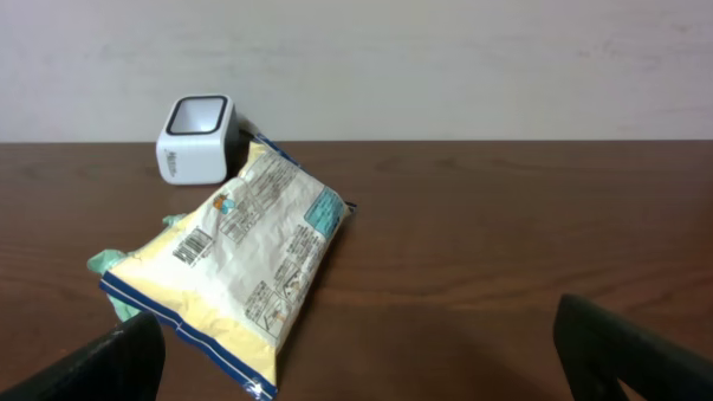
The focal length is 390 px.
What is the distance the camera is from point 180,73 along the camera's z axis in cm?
57.0

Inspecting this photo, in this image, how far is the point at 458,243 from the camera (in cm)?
38.8

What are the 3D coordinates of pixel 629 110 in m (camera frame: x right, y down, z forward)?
(0.402, -0.132, 0.566)

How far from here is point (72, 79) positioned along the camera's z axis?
58.3 centimetres

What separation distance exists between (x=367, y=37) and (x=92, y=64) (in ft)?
1.373

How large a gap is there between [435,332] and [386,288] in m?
0.060

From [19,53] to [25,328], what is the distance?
48.4 centimetres

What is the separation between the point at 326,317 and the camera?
31.1 centimetres

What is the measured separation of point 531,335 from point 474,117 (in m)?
0.373

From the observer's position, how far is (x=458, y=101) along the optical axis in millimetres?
571

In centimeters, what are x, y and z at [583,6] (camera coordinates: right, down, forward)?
(29.4, -25.1, 49.7)

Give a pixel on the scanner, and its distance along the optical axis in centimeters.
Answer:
(195, 137), 47.6 centimeters

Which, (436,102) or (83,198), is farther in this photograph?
(436,102)

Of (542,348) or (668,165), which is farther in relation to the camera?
(668,165)

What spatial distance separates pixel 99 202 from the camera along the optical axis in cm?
47.1

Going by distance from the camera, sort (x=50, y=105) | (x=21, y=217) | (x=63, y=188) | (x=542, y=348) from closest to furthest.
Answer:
(x=542, y=348), (x=21, y=217), (x=63, y=188), (x=50, y=105)

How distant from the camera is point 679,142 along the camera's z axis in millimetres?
582

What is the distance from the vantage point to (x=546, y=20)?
50.8 cm
